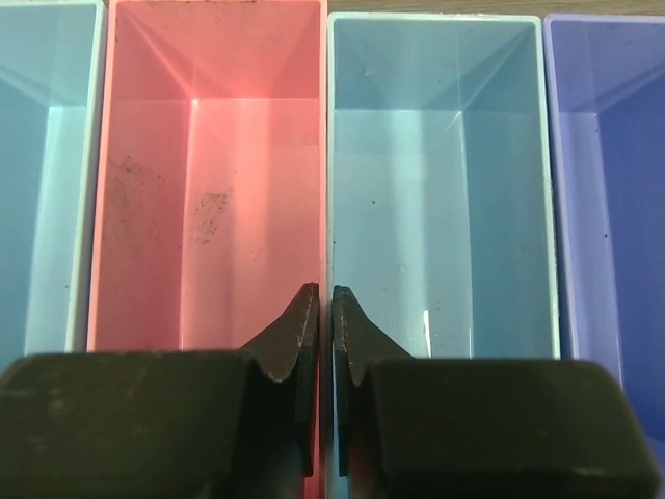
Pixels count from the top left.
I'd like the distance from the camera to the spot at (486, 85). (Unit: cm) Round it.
approximately 19cm
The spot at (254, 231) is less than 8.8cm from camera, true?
nope
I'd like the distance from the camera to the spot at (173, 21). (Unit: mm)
approximately 157mm
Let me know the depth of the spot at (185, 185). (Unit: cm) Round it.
approximately 20cm
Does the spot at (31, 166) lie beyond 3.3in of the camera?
yep
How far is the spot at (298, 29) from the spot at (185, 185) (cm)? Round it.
approximately 9cm
